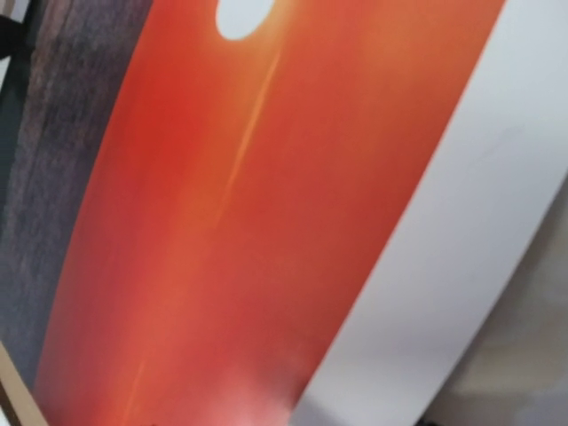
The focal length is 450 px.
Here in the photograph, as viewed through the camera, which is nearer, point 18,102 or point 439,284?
point 439,284

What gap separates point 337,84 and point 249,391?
0.084 metres

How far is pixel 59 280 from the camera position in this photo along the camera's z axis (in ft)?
0.605

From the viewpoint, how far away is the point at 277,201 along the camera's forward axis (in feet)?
0.382

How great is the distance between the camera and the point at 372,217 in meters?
0.099

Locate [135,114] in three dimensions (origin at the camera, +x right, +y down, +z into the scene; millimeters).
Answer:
(-52, -36, 158)

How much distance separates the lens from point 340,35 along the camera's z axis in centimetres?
10.7

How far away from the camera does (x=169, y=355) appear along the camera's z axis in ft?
0.459

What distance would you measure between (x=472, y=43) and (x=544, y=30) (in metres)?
0.017

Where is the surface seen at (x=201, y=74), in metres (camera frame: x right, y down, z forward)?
(-0.025, -0.044, 0.138)

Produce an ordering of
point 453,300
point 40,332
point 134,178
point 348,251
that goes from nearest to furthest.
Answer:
point 453,300 < point 348,251 < point 134,178 < point 40,332

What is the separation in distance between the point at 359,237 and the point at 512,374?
0.044 metres

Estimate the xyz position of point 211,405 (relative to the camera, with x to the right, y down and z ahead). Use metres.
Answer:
(-0.020, 0.057, 0.128)

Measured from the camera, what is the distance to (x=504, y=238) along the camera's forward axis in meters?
0.078

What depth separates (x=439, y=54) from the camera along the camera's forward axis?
91 millimetres

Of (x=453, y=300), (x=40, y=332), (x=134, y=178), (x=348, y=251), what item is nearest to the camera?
(x=453, y=300)

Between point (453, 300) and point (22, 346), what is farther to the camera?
point (22, 346)

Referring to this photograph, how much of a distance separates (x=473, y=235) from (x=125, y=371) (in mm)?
129

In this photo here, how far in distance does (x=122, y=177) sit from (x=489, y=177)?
12.6cm

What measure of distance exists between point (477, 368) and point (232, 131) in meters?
0.088

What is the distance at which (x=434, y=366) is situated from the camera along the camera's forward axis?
8.4 centimetres

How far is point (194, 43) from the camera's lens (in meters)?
0.141

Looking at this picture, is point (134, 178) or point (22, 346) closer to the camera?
point (134, 178)
